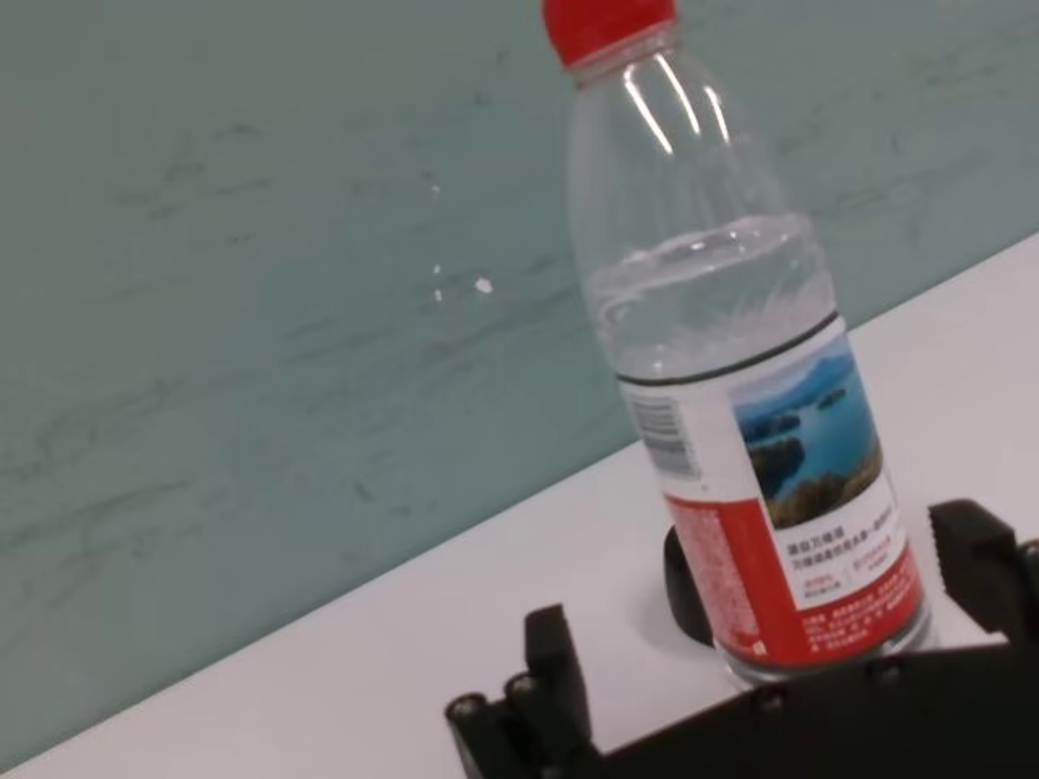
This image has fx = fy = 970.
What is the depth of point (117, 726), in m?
0.47
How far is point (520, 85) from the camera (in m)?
0.53
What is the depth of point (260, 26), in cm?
47.3
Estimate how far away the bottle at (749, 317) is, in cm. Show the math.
Actual size: about 6.0 cm
Endpoints: (610, 360), (834, 292)
Size in pixels = sqrt((834 - 610)^2 + (360 - 292)^2) = 234 px
Distance from the camera = focal length * actual size / size in pixels = 970 * 6.0 / 234 = 24.9 cm
